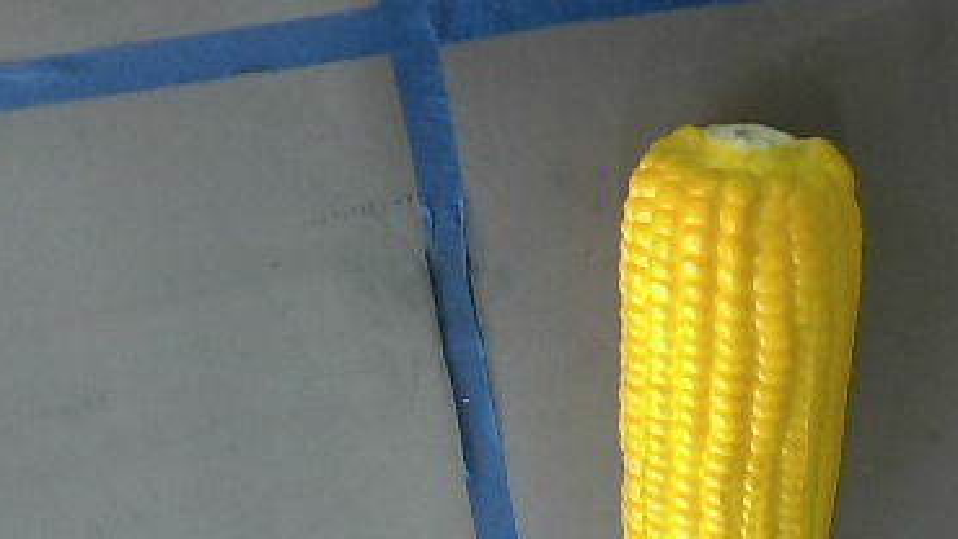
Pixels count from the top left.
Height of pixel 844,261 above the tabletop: 3.8 cm
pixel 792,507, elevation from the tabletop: 4.3 cm
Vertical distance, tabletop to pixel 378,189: 0.0 cm
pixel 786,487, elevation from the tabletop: 4.3 cm
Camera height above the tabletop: 26.0 cm
